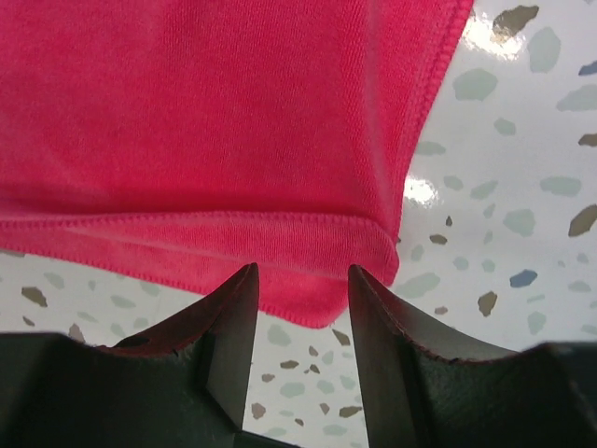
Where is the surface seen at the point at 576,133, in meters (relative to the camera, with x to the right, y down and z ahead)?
(0.134, -0.047, 0.179)

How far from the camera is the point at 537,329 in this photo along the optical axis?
0.24 meters

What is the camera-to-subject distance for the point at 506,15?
0.517 feet

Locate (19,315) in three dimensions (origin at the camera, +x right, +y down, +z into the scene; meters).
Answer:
(-0.212, 0.063, 0.268)

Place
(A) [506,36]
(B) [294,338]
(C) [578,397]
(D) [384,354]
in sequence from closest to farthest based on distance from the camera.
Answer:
(C) [578,397]
(D) [384,354]
(A) [506,36]
(B) [294,338]

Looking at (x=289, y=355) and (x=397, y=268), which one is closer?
(x=397, y=268)

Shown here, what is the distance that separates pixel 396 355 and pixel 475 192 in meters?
0.15

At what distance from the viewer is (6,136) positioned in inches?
7.74

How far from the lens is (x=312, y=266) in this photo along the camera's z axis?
8.04 inches

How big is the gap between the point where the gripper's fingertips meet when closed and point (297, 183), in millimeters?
62

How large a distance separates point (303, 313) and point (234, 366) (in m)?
0.14

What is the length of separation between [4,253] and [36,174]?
0.08 metres

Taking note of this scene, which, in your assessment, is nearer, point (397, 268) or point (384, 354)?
point (384, 354)

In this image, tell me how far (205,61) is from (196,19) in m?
0.02

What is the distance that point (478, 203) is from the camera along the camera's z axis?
0.655 ft

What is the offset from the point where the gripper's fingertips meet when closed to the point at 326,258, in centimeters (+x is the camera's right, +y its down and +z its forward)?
(1.2, -0.2, 5.1)

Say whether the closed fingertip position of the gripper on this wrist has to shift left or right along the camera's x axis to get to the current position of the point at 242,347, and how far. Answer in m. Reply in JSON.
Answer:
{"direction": "left", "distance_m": 0.018}

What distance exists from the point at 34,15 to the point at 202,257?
143mm

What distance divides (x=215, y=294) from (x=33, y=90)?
16.3cm

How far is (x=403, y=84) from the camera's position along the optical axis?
0.553ft

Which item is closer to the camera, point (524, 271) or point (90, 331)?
point (524, 271)

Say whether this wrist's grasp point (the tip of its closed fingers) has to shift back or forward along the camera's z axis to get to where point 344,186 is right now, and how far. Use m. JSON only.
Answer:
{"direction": "forward", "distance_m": 0.040}

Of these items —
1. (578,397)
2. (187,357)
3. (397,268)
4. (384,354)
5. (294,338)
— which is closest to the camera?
(578,397)

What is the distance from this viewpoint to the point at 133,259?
228 millimetres

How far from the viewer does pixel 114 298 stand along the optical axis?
0.25m

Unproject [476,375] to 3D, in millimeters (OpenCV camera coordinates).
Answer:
(21, 18, 45)

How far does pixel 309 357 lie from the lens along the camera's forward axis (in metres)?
0.27
